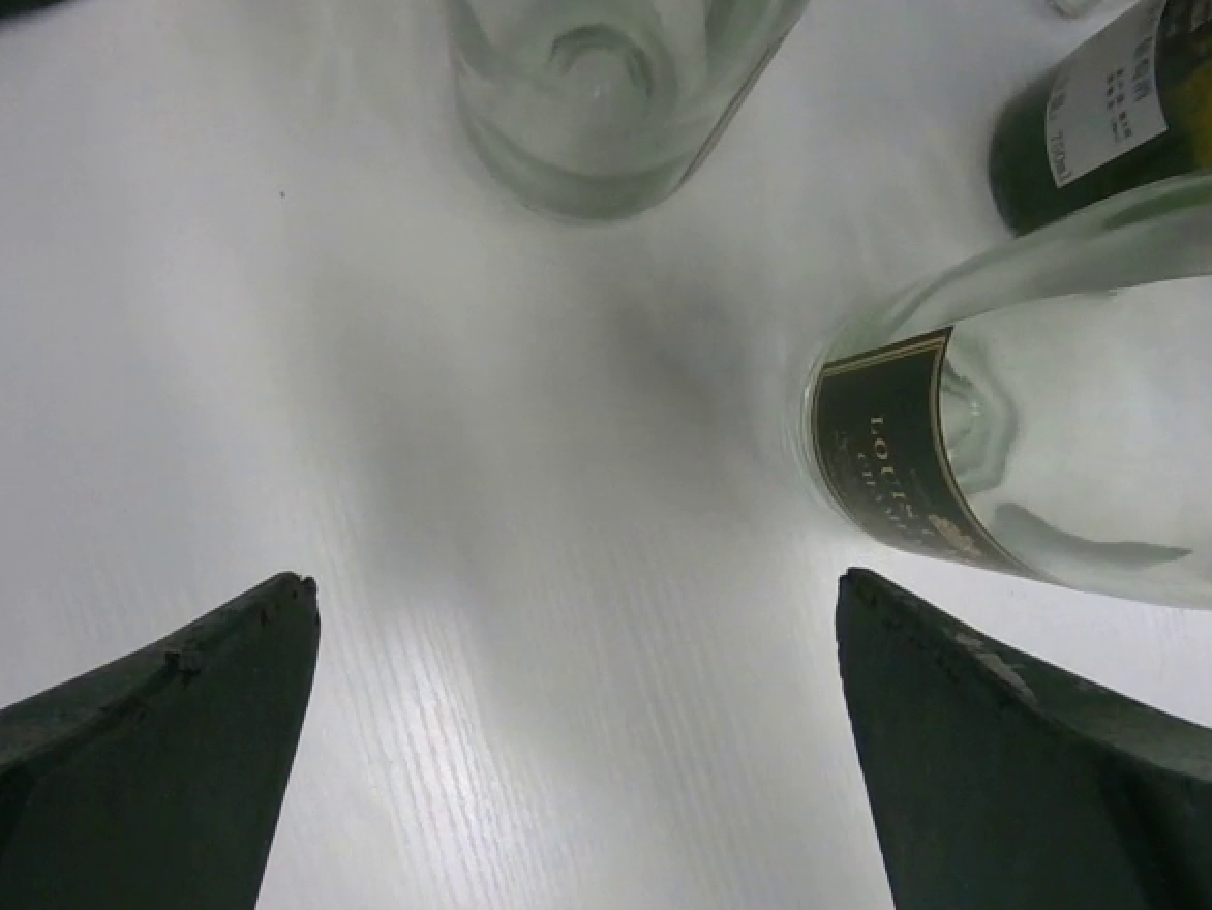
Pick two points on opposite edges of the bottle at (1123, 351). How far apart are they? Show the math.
Real span ≈ 7.5 cm
Endpoints: (1123, 197), (1123, 596)
Apparent span = 596 − 197 = 399 px
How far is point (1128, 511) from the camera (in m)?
0.155
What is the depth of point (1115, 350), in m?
0.151
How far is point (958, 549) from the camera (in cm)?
20.9
